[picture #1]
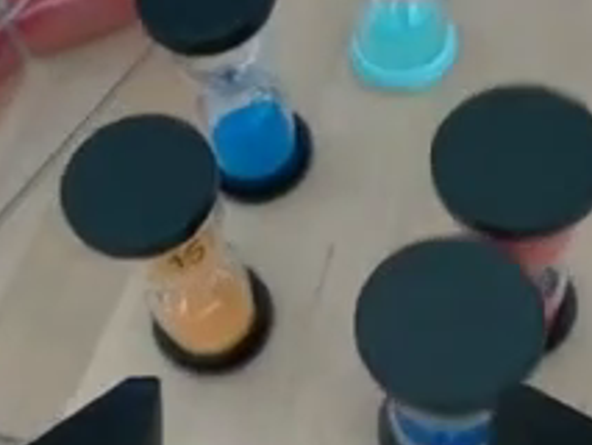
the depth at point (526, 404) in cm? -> 9.9 cm
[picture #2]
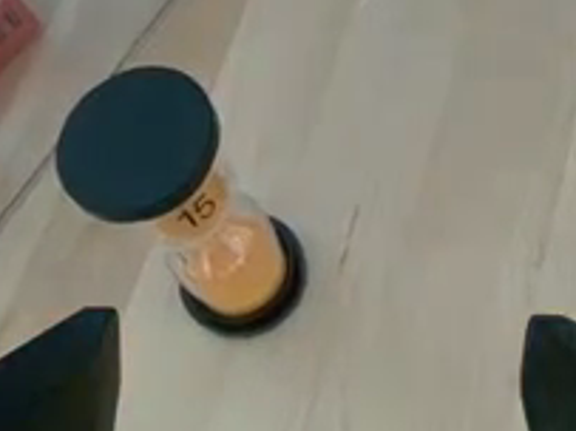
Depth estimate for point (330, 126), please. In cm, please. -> 35.1 cm
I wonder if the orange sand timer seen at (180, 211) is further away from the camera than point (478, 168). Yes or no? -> no
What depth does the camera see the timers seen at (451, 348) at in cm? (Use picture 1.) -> 22.0 cm
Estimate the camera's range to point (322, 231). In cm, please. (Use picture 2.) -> 33.2 cm
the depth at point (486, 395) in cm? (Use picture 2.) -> 29.2 cm
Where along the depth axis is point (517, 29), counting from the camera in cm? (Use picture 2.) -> 34.9 cm
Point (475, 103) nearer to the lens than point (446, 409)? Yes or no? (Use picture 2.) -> no
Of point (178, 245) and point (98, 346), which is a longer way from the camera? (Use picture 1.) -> point (98, 346)
